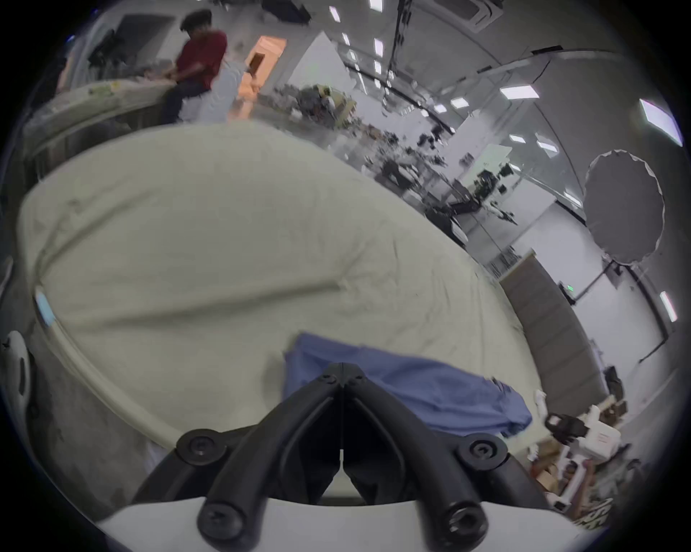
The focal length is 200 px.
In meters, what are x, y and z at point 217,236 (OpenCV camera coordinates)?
(-0.173, -0.055, 0.238)

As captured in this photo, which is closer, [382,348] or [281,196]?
[382,348]

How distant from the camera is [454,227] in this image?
2.441 meters

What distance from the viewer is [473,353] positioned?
0.419m

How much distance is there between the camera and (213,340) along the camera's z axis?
16.4cm

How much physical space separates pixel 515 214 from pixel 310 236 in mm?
3508

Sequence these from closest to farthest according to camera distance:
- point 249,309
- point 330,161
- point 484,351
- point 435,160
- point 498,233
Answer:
point 249,309, point 484,351, point 330,161, point 498,233, point 435,160

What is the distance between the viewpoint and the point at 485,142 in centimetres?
425.0

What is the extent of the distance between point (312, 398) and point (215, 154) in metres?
0.541

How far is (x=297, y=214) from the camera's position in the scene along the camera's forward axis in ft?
1.218

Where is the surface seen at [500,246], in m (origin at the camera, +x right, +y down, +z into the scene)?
(2.325, -0.464, 2.489)

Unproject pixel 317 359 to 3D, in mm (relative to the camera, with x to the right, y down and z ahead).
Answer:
(-30, 89, 207)

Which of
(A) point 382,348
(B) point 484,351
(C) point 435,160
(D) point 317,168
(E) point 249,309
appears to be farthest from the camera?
(C) point 435,160

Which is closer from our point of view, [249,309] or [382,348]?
[249,309]

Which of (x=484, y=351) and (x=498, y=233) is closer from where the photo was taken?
(x=484, y=351)

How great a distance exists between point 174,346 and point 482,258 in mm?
3531

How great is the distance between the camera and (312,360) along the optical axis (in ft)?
0.676

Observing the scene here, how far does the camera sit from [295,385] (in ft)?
0.584

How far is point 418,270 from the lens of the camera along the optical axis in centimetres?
51.1

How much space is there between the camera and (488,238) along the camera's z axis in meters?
2.812

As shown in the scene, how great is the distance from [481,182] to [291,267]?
303.7 cm

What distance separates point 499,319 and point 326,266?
2.770ft

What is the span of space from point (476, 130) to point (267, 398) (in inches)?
281.09
